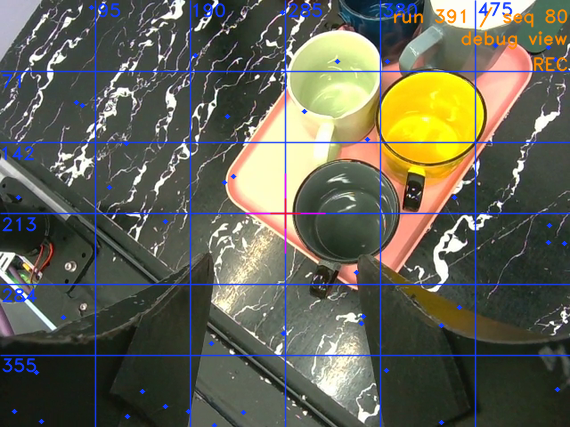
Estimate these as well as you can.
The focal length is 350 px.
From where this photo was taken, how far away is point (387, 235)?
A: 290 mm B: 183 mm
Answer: A: 290 mm
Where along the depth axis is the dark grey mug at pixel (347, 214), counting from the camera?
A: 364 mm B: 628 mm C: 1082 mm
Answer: A: 364 mm
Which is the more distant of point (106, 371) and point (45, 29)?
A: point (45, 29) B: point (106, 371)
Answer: A: point (45, 29)
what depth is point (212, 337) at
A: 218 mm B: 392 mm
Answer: B: 392 mm
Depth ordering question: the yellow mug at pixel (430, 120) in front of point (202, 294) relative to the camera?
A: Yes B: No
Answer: B: No
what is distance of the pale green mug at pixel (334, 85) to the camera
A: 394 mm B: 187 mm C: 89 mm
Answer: A: 394 mm
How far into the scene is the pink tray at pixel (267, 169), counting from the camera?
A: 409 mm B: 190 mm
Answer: A: 409 mm
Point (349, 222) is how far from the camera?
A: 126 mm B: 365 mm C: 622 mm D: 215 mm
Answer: B: 365 mm
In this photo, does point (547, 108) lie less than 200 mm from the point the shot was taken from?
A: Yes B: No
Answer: B: No
